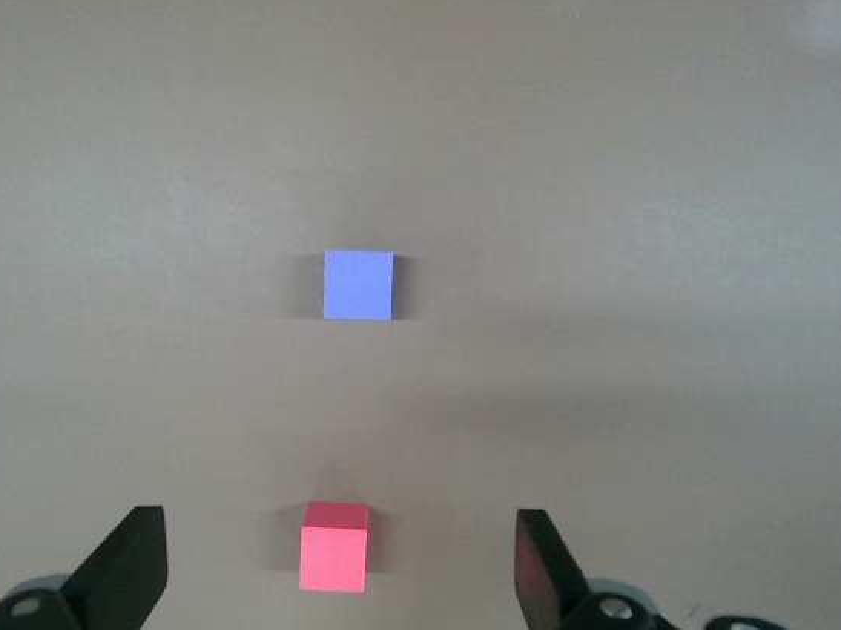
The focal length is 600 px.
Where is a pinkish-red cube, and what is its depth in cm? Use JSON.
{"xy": [333, 531], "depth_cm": 55.3}
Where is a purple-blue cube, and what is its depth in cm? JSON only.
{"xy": [358, 275], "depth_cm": 53.0}
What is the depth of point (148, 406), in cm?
59.7
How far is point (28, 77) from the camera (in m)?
0.57
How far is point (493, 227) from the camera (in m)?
0.58
